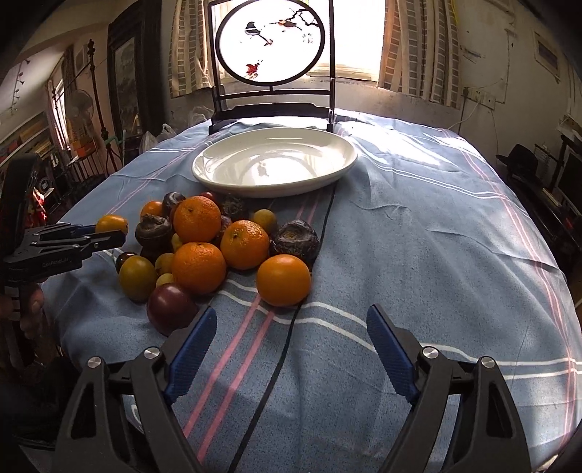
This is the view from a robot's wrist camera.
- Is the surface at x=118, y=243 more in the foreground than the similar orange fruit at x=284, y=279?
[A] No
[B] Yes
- A
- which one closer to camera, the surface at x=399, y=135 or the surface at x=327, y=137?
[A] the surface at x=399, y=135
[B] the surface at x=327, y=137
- B
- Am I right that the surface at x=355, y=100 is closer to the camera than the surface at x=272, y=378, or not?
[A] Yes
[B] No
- B
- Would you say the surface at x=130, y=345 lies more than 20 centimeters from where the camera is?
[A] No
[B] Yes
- A
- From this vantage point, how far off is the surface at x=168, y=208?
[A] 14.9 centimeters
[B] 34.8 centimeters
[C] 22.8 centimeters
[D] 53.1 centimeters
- C
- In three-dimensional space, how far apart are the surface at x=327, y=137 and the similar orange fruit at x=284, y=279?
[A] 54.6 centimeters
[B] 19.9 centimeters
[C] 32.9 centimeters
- C
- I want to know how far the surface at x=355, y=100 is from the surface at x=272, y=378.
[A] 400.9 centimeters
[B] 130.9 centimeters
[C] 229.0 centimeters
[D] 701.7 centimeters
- B
